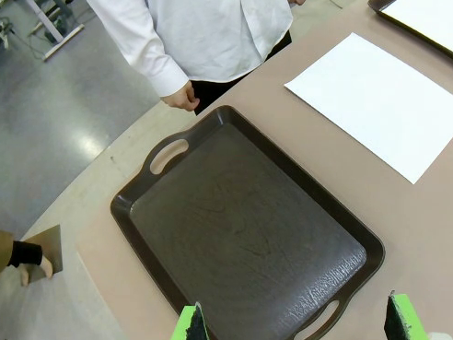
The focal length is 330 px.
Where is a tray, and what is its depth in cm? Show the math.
Location: (235, 231)
Opposite edges: (175, 309), (304, 171)
Size in the image = sqrt((304 - 175)^2 + (309 - 171)^2) = 189 px
Actual size: about 29.1 cm
Distance = focal length * actual size / size in the image = 330 * 29.1 / 189 = 50.8 cm
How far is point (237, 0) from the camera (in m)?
0.628
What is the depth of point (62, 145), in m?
1.839
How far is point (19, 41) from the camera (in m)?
2.610
